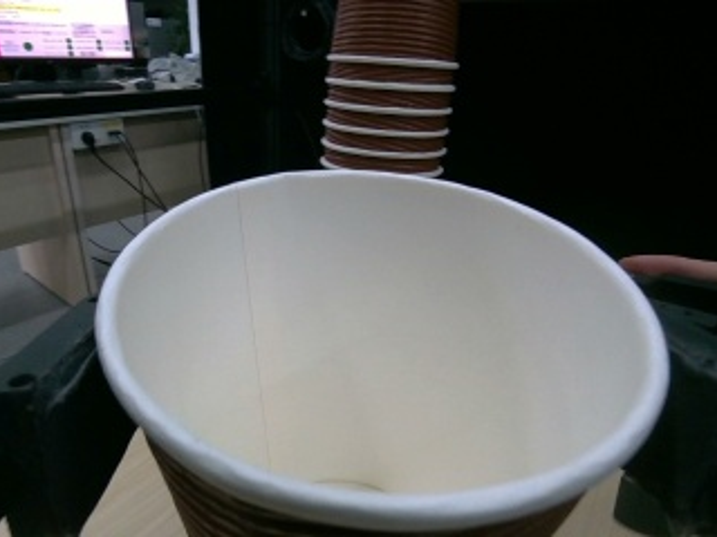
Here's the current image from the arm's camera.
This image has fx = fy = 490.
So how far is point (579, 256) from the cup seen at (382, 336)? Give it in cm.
Around 6.3 centimeters, point to point.
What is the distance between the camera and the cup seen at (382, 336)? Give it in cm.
About 14.0 centimeters.
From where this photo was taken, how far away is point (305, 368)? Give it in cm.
It's about 14.1 centimeters away.
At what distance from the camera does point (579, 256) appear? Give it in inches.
Approximately 3.6 inches.
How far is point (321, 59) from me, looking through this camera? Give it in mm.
The depth is 1267 millimeters.
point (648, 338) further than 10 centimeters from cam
Nope.
